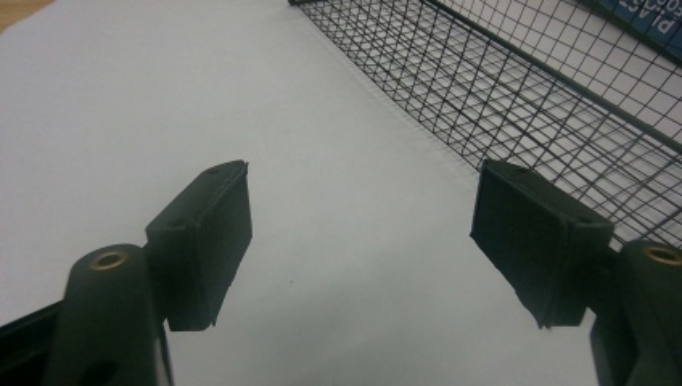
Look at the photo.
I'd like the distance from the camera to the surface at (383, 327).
14.7 cm.
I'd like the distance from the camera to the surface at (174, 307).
7.6 cm.
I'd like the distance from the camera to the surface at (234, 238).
9.2 cm.
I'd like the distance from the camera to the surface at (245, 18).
33.8 cm.
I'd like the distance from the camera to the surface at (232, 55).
28.9 cm.
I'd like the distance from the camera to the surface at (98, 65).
26.4 cm.
